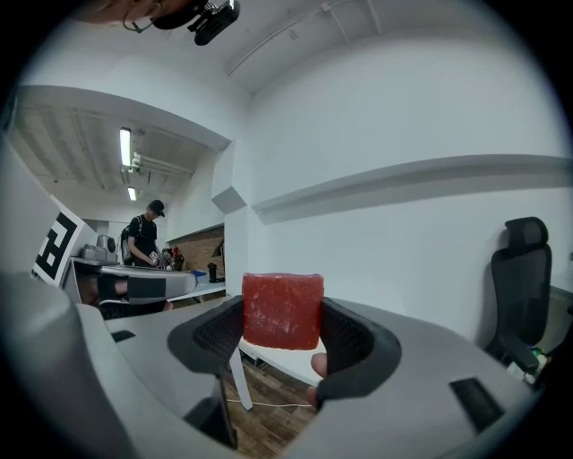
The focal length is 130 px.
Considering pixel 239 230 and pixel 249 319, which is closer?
pixel 249 319

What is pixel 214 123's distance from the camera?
0.98 m

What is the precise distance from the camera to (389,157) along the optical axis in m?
0.53

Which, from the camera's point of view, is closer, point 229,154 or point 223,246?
point 229,154

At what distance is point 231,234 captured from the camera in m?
1.23

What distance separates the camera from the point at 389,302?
60.1 cm

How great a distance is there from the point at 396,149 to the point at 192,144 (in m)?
3.12

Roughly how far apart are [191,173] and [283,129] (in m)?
2.68

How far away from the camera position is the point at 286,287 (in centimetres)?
9.2

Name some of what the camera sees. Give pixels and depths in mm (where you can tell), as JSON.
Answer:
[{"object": "person", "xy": [142, 238]}, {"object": "meat", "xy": [282, 309], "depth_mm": 88}]

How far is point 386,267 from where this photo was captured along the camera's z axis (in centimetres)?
64.2

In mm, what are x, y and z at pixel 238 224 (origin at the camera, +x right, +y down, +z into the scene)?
(-425, -46, 1171)

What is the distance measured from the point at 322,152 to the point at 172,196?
17.870 ft

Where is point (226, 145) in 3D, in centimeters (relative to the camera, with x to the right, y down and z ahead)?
(-61.2, -85.6, 118.4)

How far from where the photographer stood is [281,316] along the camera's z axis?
8.7 centimetres

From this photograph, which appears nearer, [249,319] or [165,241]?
[249,319]

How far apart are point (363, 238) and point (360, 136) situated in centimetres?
59.1

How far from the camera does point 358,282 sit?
726 millimetres
